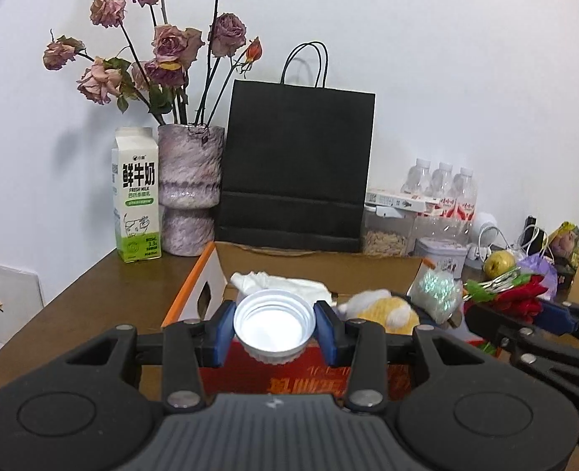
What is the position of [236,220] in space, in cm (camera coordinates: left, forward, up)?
(9.3, 54.4, 2.7)

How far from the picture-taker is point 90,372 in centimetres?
5.9

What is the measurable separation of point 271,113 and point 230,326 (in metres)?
0.451

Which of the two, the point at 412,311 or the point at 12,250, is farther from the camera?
the point at 12,250

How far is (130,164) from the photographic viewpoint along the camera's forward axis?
45.0 centimetres

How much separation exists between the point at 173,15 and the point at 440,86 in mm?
611

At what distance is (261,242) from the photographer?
554mm

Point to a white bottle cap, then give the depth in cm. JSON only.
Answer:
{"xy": [274, 329], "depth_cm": 12.6}

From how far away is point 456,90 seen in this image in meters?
0.594

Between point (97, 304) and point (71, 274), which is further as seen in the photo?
point (71, 274)

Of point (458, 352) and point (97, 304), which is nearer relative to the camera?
point (458, 352)

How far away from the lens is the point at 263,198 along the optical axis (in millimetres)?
536

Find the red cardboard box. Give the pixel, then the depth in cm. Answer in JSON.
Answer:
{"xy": [211, 279], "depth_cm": 37.9}

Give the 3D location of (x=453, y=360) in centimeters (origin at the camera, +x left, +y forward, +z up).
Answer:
(-5.1, 8.2, -3.9)

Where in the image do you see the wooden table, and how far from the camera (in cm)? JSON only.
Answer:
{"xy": [81, 308], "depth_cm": 33.6}

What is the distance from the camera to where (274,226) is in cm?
54.9

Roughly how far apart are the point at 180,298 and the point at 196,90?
1.560 ft

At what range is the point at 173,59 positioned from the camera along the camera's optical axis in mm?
372

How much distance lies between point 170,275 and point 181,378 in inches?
17.30

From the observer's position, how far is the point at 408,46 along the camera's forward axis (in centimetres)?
56.3
